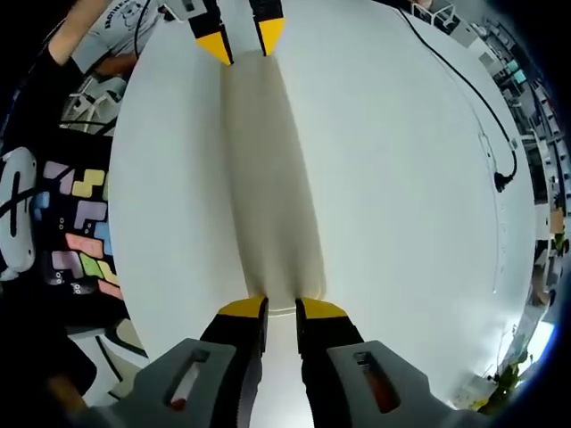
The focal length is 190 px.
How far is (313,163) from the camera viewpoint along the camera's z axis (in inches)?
6.14

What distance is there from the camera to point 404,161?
0.159 metres

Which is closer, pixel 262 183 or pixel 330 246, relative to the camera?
pixel 262 183

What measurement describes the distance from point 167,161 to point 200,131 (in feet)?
0.145

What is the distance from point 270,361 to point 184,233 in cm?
14.9

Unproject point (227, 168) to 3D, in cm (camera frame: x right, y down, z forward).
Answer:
(-4.8, -3.9, 15.5)

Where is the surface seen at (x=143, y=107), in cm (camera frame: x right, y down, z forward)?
(-17.7, -13.4, 15.9)

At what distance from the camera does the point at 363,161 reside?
0.517 feet

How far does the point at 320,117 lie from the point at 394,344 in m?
0.257

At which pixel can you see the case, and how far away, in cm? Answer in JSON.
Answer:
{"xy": [268, 169], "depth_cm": 12.7}

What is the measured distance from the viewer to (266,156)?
0.128 meters

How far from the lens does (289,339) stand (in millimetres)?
145

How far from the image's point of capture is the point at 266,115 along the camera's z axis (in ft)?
0.428

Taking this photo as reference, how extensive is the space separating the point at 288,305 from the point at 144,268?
147 mm

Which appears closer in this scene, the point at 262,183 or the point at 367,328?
the point at 262,183

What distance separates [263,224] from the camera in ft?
0.404

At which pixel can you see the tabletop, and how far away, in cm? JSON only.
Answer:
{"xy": [401, 223], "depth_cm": 15.4}

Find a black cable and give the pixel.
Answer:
[483,100]

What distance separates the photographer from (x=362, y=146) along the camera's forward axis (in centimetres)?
15.9
